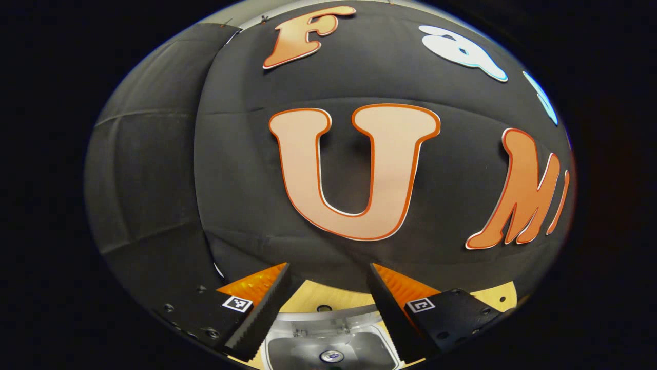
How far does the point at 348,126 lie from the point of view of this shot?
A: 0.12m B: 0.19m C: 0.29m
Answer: C
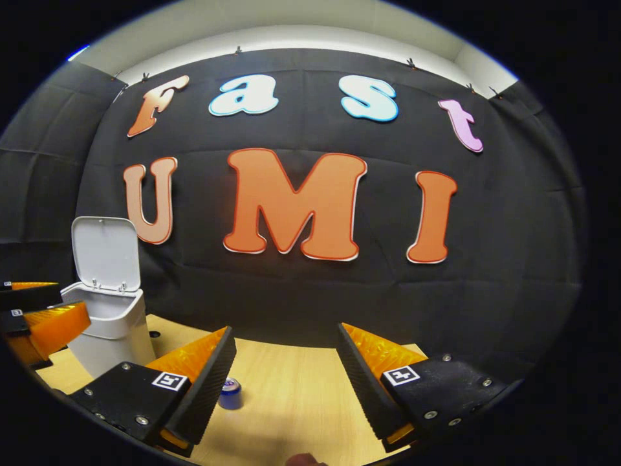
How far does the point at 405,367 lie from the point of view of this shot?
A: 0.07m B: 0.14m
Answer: A
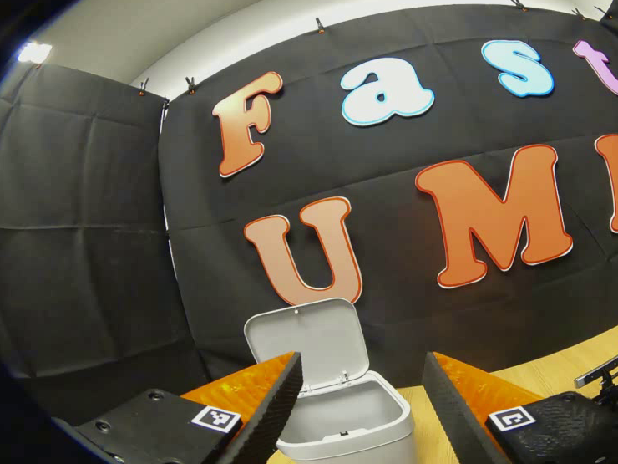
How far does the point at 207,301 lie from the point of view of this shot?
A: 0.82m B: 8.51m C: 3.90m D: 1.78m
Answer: A
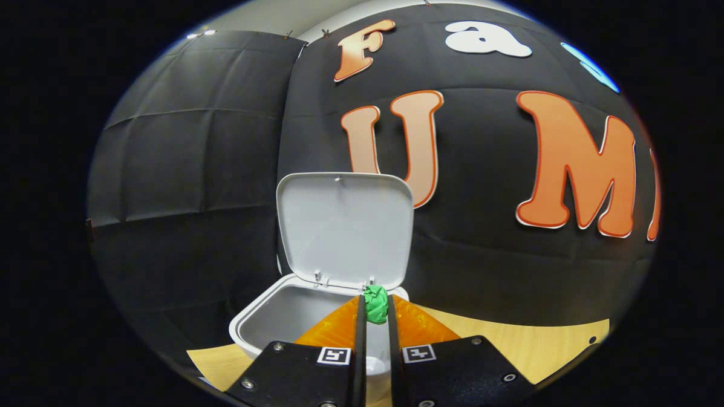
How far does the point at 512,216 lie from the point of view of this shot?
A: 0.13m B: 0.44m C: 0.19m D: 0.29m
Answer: D
